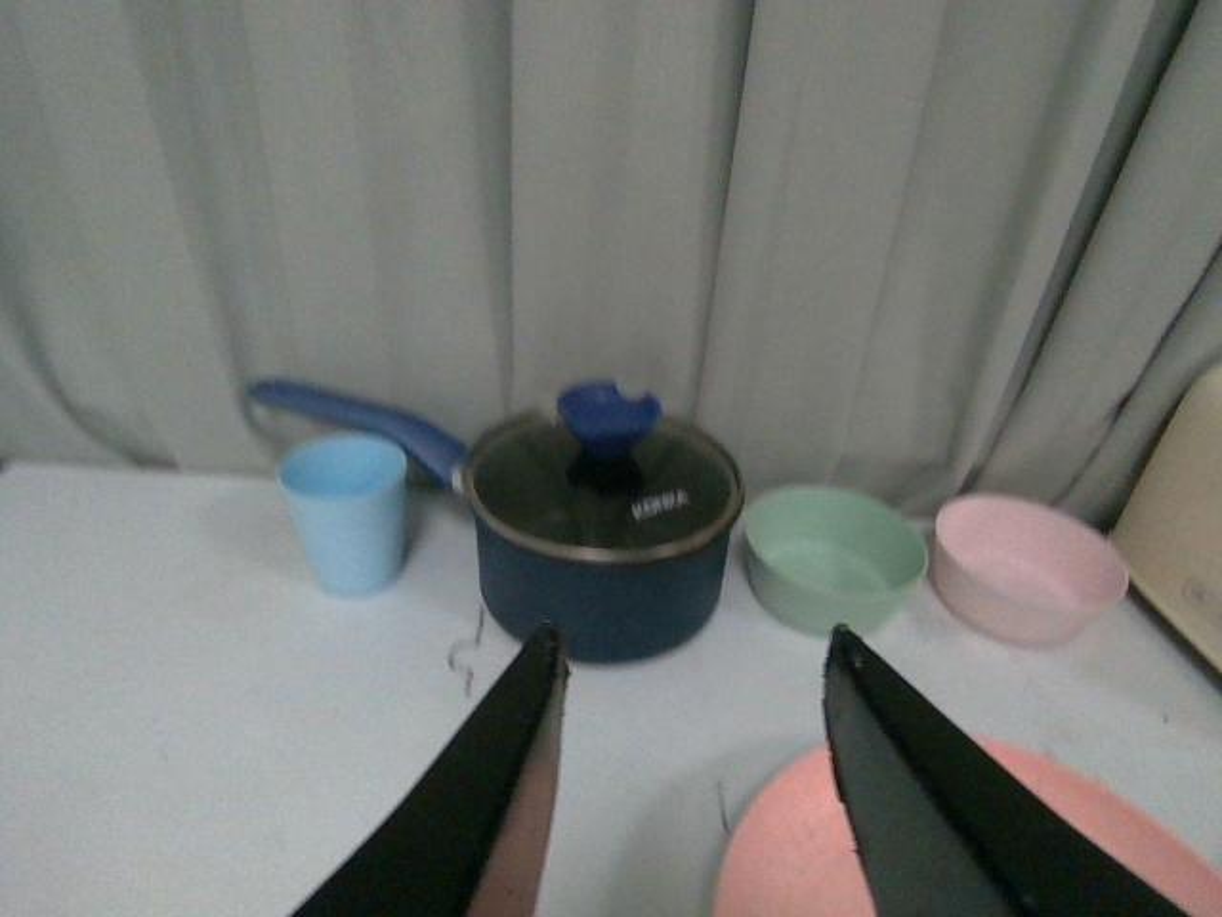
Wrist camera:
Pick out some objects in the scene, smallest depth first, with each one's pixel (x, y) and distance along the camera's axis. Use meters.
1. pink plate: [791, 854]; 0.335 m
2. dark blue pot: [602, 612]; 0.420 m
3. gray curtain: [915, 255]; 0.467 m
4. light blue cup: [346, 495]; 0.498 m
5. beige plastic object: [1169, 532]; 0.502 m
6. green bowl: [818, 556]; 0.544 m
7. pink bowl: [1016, 570]; 0.547 m

